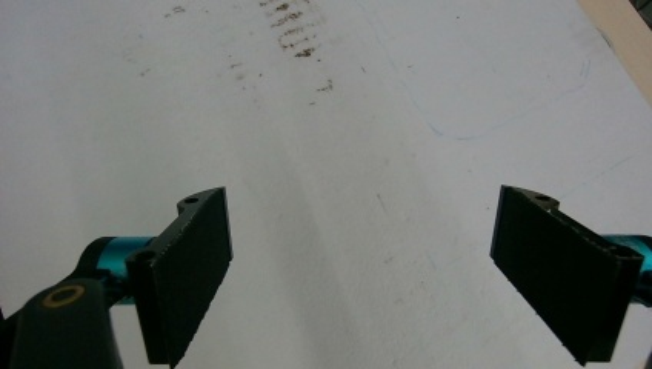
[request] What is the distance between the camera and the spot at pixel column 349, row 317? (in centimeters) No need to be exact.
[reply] 22
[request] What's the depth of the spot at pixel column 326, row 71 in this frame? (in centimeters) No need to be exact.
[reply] 26
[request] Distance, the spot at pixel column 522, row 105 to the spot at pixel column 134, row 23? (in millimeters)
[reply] 314
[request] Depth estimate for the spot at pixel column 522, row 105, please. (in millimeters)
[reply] 277
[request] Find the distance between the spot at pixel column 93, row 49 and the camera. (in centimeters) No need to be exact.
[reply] 24
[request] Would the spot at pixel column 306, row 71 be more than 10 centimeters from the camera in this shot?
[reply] Yes
